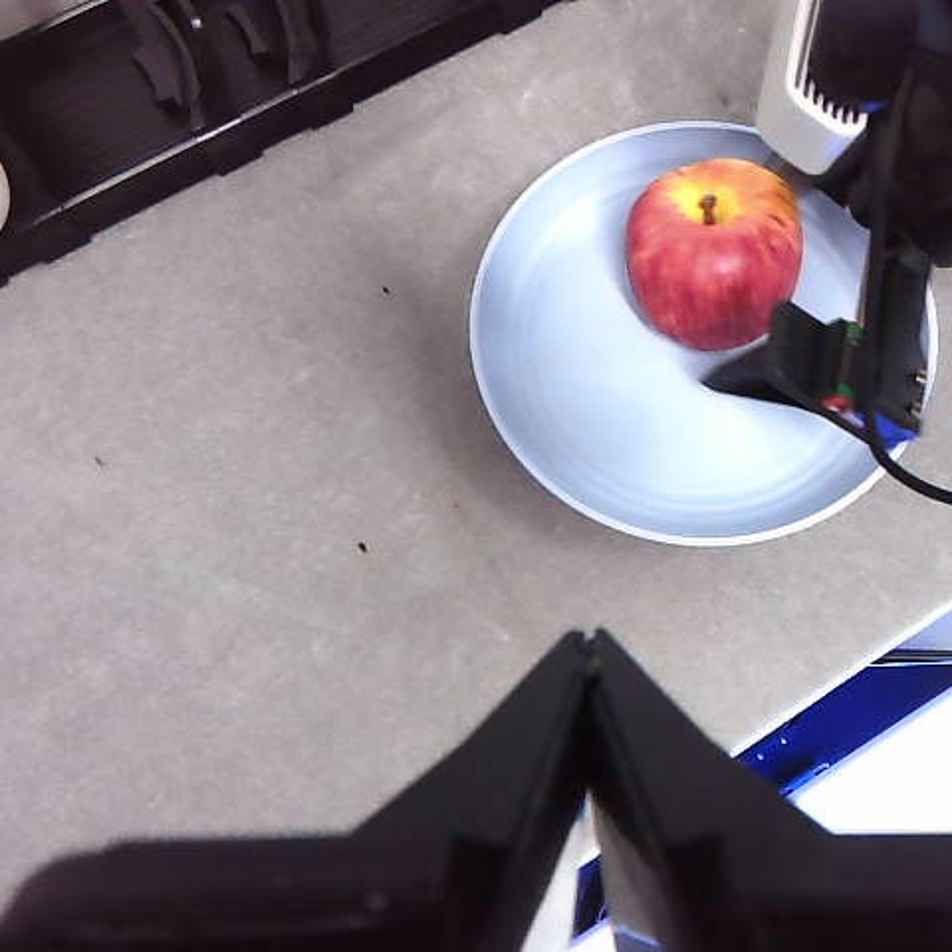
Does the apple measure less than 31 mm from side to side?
No
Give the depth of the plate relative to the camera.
397 mm
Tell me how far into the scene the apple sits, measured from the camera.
372 mm
